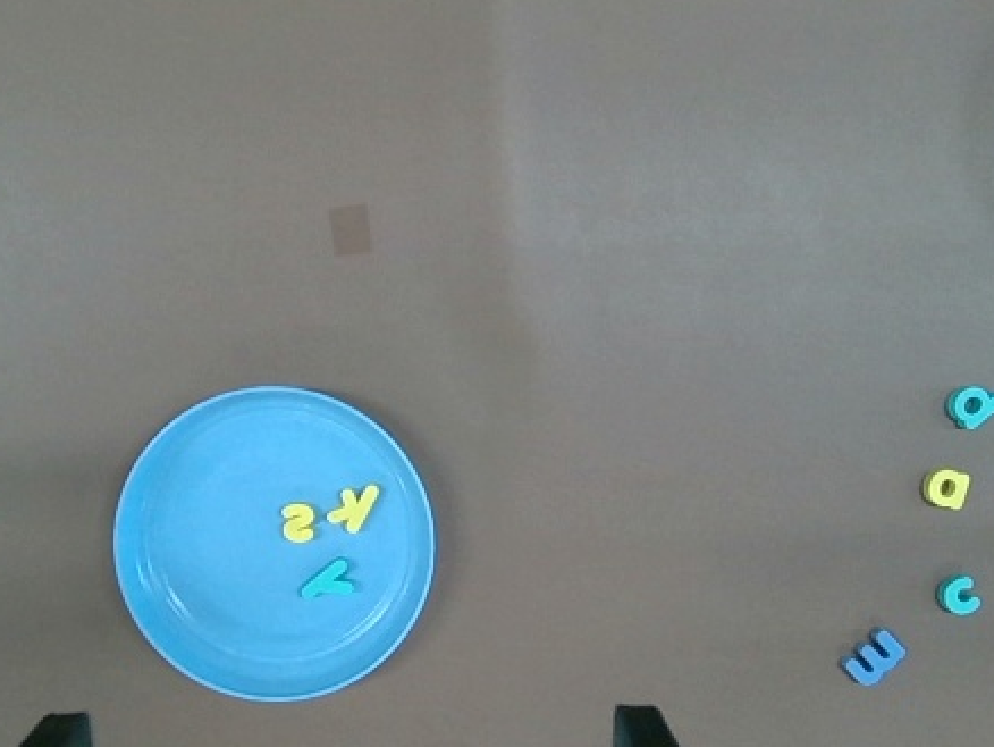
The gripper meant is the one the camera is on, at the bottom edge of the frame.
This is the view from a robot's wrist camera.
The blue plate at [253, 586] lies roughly 0.413 metres from the fingertips.
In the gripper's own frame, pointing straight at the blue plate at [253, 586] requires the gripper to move down.
